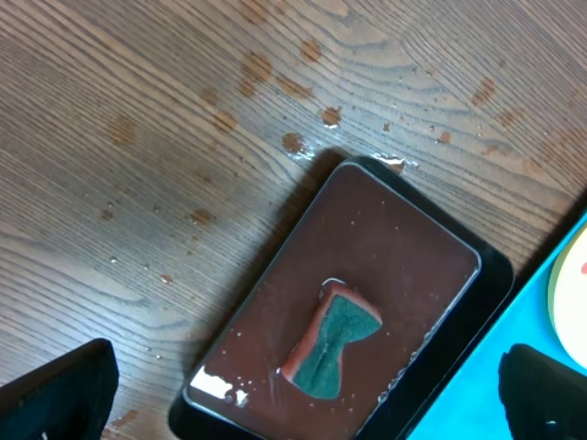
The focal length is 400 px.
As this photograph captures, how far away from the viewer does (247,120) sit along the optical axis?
0.311 meters

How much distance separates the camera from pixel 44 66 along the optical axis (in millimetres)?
287

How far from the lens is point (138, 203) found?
0.315m

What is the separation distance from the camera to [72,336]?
33.0 cm

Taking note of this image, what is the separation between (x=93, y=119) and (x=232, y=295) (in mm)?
174

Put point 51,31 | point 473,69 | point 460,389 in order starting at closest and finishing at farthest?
1. point 51,31
2. point 473,69
3. point 460,389

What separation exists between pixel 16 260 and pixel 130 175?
0.361ft

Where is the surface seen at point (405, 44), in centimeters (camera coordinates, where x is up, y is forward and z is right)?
(14.0, 31.4, 9.0)

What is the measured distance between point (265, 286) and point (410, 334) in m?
0.144

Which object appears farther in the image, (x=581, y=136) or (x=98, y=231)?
(x=581, y=136)

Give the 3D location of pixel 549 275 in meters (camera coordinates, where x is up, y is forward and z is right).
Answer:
(-0.054, 0.372, 0.249)

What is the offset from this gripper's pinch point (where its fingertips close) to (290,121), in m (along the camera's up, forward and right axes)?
(0.112, 0.221, -0.005)

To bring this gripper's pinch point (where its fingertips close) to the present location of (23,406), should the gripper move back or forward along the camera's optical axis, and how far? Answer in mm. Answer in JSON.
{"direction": "back", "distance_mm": 28}

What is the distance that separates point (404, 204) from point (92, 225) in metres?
0.253

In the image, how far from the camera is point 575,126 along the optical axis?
346mm

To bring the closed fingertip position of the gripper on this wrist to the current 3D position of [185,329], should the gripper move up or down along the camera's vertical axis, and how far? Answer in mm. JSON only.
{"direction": "down", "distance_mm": 59}

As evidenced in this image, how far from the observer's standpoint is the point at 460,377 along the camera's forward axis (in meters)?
0.383

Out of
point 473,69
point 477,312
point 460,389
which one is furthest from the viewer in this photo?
point 460,389

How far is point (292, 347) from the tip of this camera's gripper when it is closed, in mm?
271

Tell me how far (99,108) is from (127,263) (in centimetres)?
12.0

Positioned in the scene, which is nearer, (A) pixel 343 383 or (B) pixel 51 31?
(B) pixel 51 31

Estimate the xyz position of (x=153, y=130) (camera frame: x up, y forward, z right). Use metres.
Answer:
(0.068, 0.305, -0.106)

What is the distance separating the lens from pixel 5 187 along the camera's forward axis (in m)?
0.300

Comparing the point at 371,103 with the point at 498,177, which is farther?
the point at 498,177

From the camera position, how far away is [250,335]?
34.5 cm

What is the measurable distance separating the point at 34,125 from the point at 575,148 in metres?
0.449

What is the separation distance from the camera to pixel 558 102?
339 millimetres
